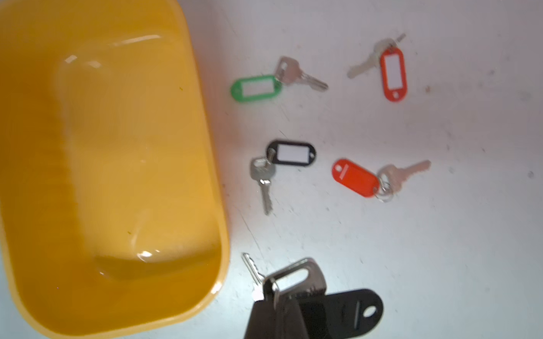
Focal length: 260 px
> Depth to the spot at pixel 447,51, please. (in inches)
9.7 inches
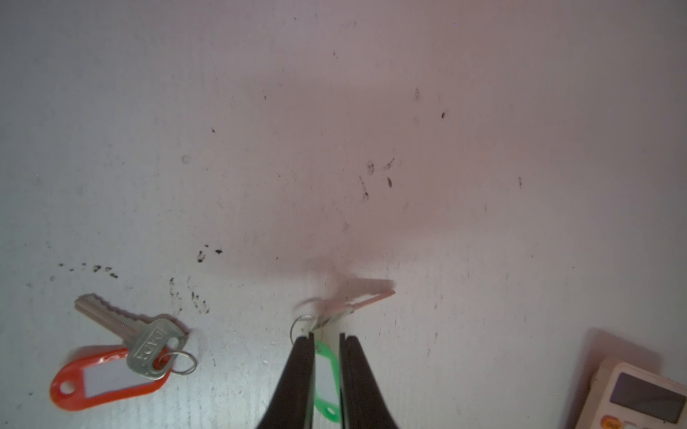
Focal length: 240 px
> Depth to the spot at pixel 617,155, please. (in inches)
7.1 inches
